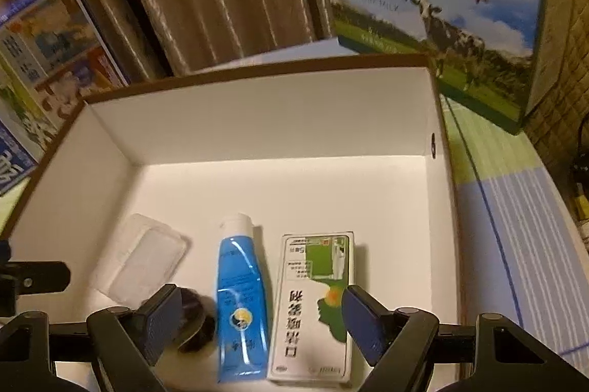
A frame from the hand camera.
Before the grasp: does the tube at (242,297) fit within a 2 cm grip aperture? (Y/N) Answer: N.
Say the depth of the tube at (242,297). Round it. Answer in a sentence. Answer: The z-distance from the camera to the tube at (242,297) is 30 cm.
